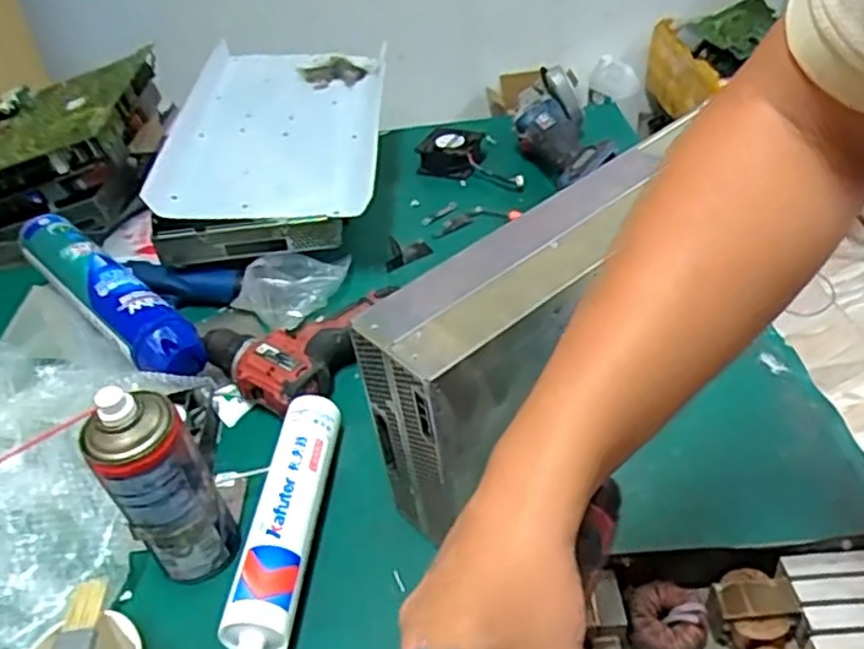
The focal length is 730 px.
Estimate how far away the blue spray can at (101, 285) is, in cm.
77.6
